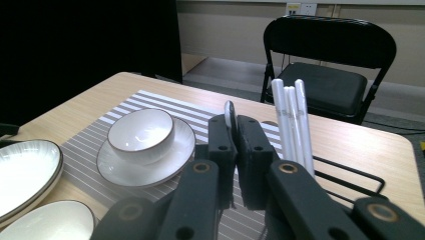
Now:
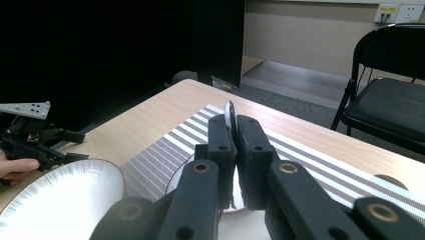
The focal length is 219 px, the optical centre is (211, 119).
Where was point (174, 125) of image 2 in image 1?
[109, 109]
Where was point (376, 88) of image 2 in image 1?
[289, 71]
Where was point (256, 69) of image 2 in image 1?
[199, 66]
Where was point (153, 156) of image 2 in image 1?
[89, 134]
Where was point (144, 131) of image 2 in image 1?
[81, 117]
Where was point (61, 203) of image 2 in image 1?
out of view
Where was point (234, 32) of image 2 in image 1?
[170, 31]
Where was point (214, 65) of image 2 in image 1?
[156, 64]
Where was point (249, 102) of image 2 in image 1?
[175, 84]
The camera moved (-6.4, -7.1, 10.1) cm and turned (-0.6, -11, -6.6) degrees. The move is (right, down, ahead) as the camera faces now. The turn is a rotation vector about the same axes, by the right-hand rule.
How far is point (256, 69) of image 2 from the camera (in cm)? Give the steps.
Match in image 1: (199, 66)
Lens distortion: small
With the camera's turn undone = (199, 66) rotated by (0.6, 11, 6.6) degrees = (248, 64)
Parallax in x = 248 - 256 = -8 px, too small to triangulate
Estimated depth: about 214.3 cm
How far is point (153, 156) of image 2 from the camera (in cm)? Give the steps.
Match in image 1: (89, 134)
Lens distortion: small
With the camera's turn undone = (89, 134) rotated by (0.6, 11, 6.6) degrees = (139, 120)
Parallax in y = 120 - 156 = -36 px
Pixels from centre = 120 - 119 = 1 px
Depth = (focal length * move down - pixels from centre * move ahead) / parallax = (219 * (-7.1) - 1 * 10.1) / (-36) = (-1554.9 - 10.1) / (-36) = -1565 / (-36) = 43.5 cm
